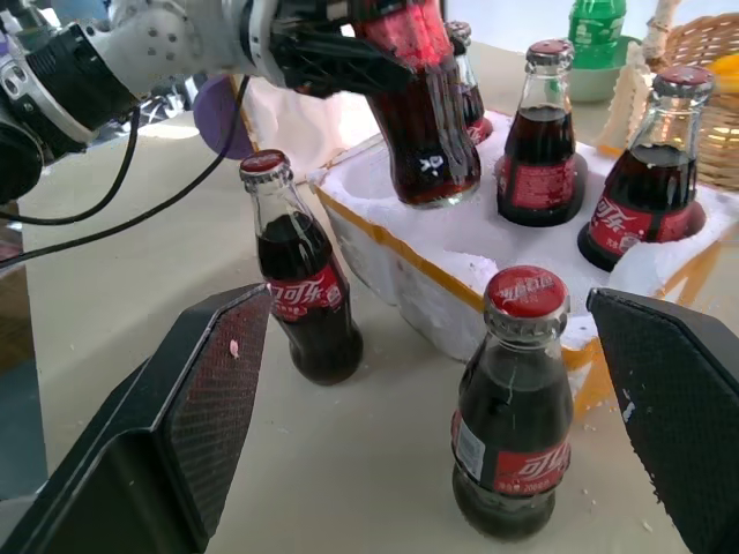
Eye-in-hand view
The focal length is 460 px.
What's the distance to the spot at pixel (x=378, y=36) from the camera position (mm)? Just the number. 212
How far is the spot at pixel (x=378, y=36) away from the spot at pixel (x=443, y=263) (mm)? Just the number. 127
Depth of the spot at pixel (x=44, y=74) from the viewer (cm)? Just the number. 26.4
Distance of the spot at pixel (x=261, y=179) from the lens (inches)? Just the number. 9.7
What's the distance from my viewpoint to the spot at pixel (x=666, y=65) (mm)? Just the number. 440
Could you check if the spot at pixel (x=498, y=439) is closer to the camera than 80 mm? No
